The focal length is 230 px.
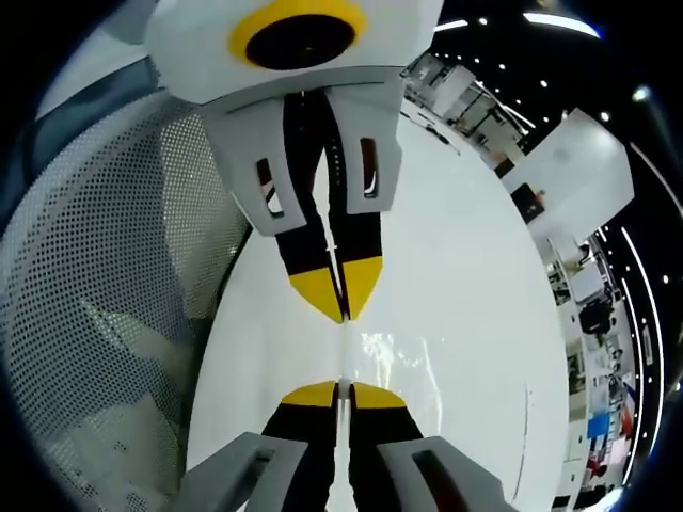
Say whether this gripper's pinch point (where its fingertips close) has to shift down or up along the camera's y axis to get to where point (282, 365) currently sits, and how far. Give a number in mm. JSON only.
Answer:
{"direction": "down", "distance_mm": 27}

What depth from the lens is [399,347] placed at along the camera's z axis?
0.244 meters

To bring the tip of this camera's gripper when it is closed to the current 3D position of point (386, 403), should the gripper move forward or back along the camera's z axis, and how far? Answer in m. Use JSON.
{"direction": "back", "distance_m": 0.041}

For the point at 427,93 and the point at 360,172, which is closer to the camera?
the point at 360,172

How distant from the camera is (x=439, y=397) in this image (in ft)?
0.760

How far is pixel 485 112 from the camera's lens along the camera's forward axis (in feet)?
9.448

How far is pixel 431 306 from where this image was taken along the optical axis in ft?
0.972

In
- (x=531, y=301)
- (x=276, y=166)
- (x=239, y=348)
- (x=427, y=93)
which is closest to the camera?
(x=276, y=166)

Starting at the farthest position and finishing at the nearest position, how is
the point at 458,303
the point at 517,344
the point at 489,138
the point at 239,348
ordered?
the point at 489,138 → the point at 517,344 → the point at 458,303 → the point at 239,348

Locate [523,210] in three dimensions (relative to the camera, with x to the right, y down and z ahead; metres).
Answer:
(1.730, -0.594, 1.576)

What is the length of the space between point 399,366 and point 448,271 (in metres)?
0.200

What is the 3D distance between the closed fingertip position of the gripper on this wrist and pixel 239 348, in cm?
11.2

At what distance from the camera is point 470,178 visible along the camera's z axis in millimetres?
732

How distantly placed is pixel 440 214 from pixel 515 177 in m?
2.198

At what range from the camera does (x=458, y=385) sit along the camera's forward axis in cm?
25.2

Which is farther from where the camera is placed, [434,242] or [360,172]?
[434,242]

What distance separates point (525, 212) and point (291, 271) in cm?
235.9

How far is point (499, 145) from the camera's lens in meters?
3.079

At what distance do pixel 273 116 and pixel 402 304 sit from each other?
9.91 inches

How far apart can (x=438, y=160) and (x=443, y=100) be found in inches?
155.78

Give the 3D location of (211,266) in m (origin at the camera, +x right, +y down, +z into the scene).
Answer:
(-0.129, -0.006, 0.195)

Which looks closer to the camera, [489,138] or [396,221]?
[396,221]

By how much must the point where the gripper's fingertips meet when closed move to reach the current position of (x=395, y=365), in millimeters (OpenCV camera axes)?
(47, 47, 102)

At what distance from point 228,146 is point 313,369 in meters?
0.186

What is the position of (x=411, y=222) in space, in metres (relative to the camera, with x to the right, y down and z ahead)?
(0.119, -0.087, 0.370)

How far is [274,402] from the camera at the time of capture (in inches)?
6.46

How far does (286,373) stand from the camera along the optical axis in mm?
181
